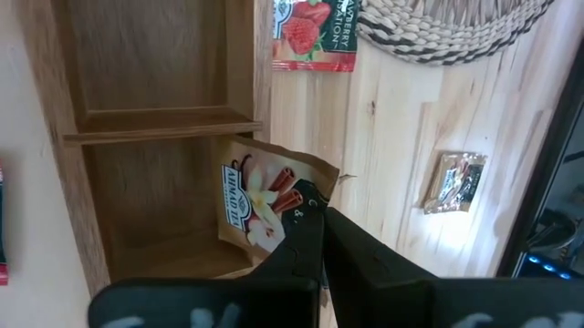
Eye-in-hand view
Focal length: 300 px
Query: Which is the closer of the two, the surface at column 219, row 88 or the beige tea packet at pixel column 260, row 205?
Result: Between the surface at column 219, row 88 and the beige tea packet at pixel column 260, row 205, the lens is nearest to the beige tea packet at pixel column 260, row 205.
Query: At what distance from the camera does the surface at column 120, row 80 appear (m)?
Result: The depth of the surface at column 120, row 80 is 0.134 m.
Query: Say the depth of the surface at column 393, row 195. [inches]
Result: Along the camera's viewing axis, the surface at column 393, row 195 is 10.5 in out.
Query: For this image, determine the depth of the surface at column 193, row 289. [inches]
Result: Relative to the camera, the surface at column 193, row 289 sits at a depth of 1.4 in.
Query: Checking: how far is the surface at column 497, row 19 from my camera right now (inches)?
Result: The camera sees the surface at column 497, row 19 at a depth of 9.5 in.
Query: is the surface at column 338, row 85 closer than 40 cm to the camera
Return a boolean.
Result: True
